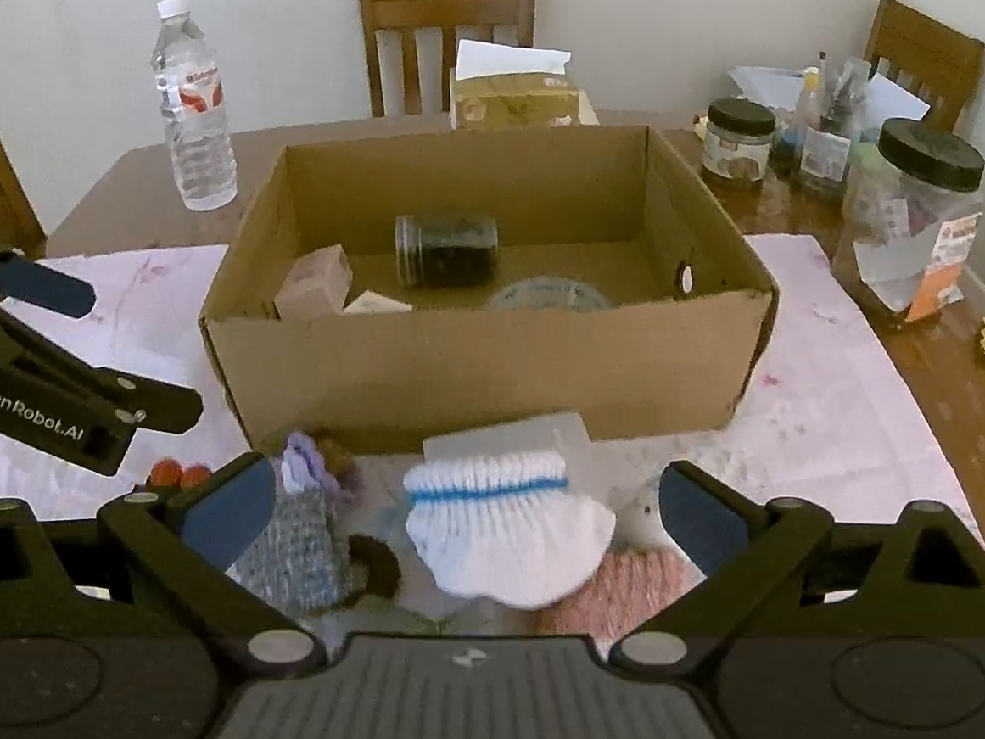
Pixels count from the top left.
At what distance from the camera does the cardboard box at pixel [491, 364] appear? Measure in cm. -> 29.8 cm
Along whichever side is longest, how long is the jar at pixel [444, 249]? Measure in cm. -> 7.1 cm
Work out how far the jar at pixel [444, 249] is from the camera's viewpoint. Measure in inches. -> 17.2 in
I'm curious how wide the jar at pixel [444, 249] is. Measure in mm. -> 50 mm
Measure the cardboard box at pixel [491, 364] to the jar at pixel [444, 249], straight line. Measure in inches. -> 6.2 in
